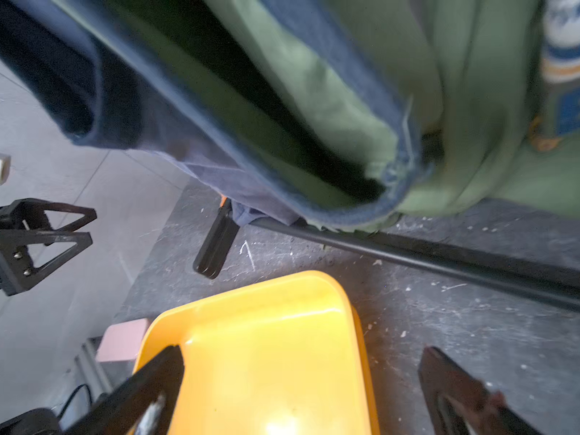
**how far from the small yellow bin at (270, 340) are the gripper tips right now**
27.2cm

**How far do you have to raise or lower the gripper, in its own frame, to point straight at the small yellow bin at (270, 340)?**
down 20.6cm

